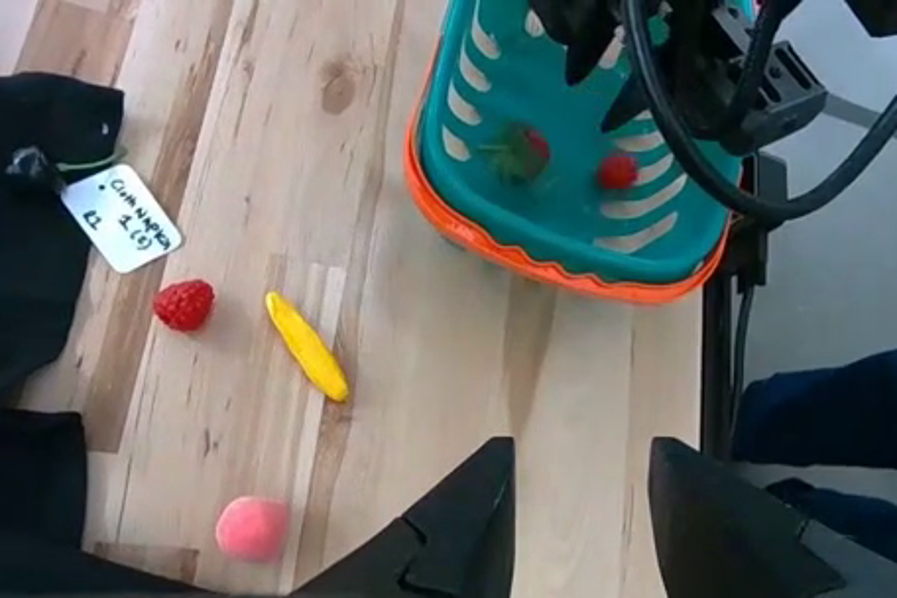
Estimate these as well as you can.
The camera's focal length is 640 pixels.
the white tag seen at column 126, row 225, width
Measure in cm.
About 3.6 centimeters across.
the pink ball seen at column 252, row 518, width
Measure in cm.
About 3.1 centimeters across.
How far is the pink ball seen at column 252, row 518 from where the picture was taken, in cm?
29.8 centimeters or so.
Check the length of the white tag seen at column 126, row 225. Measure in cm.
It's about 5.2 centimeters long.
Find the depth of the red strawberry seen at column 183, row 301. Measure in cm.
Roughly 30.9 centimeters.
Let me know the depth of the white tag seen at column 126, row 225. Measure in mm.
Estimated at 319 millimeters.
